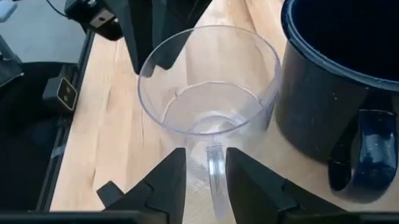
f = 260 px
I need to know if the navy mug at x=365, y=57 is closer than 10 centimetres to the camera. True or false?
False.
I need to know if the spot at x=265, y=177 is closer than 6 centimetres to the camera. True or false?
False.
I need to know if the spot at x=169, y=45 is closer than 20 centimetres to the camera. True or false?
True.
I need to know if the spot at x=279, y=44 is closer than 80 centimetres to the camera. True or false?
True.
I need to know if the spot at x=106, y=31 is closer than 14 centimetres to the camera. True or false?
False.
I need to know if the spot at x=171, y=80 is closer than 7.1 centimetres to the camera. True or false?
False.
